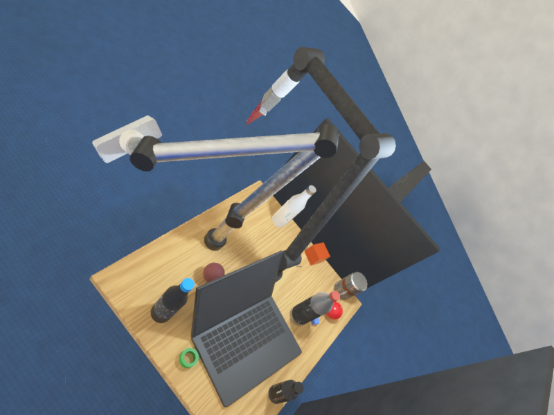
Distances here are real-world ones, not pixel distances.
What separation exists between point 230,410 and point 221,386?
0.217 ft

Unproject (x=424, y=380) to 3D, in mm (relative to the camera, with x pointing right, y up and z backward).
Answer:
(542, -639, -1416)

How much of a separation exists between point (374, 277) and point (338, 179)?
455mm

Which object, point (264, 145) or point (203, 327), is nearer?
point (264, 145)

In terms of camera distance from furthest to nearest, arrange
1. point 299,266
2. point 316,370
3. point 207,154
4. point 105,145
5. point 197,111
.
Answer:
point 197,111 → point 316,370 → point 299,266 → point 105,145 → point 207,154

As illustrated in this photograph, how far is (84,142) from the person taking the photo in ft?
7.19

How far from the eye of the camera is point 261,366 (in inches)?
44.70

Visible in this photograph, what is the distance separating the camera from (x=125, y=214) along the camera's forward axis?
209.6 cm

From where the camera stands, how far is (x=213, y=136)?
2.73 m

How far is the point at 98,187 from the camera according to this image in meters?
2.10

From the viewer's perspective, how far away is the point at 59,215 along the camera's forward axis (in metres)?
1.92

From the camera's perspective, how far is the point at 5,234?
1.75m

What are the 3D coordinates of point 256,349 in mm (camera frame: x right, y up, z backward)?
(-61, -427, -1154)

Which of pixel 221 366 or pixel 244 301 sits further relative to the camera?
pixel 244 301

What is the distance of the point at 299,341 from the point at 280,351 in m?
0.09

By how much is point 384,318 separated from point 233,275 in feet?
6.34

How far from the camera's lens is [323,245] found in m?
1.45
